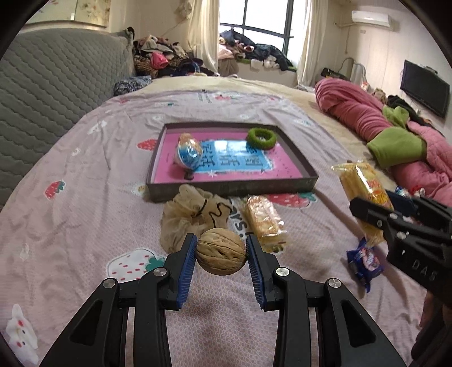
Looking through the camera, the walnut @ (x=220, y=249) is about 10.5 cm away.
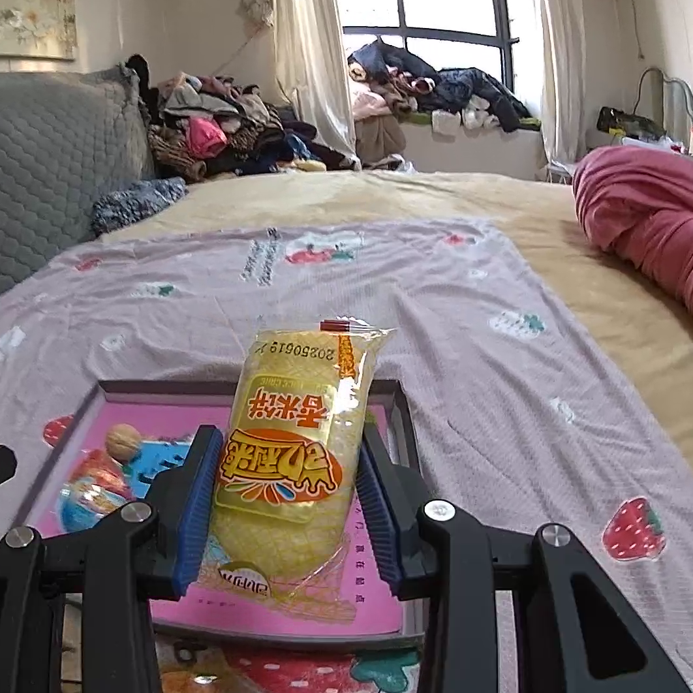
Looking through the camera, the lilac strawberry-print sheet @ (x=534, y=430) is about 30.2 cm away.
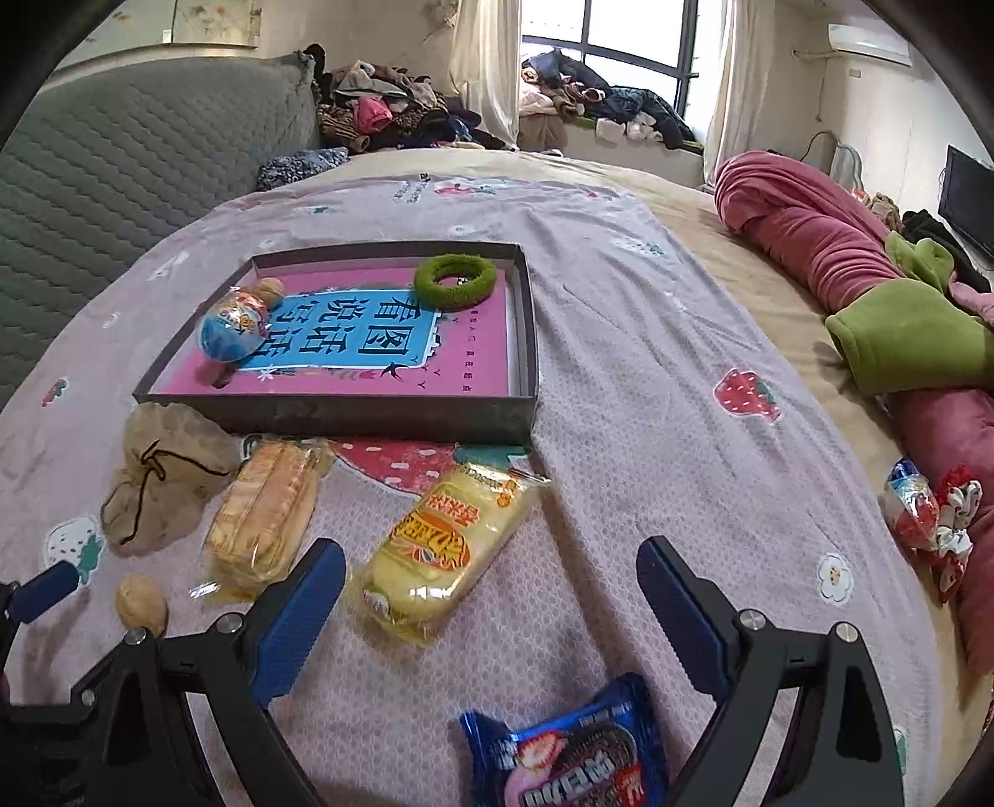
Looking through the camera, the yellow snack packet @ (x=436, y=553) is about 13.7 cm away.
